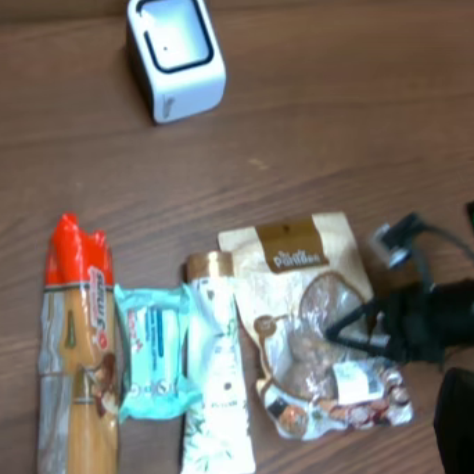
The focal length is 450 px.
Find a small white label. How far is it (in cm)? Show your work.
Position in the image: (361, 387)
Opposite edges: (355, 362), (362, 400)
Span in pixels = sqrt((362 - 355)^2 + (400 - 362)^2) = 39 px
Real span: about 3.9 cm
Depth = focal length * real span / span in pixels = 450 * 3.9 / 39 = 45.0 cm
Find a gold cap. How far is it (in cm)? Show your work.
Position in the image: (209, 265)
Opposite edges: (187, 267), (232, 262)
Span in pixels = sqrt((232 - 187)^2 + (267 - 262)^2) = 45 px
Real span: about 4.6 cm
Depth = focal length * real span / span in pixels = 450 * 4.6 / 45 = 46.0 cm
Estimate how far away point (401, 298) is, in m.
0.407
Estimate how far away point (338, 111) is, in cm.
58.6
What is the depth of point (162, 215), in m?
0.501
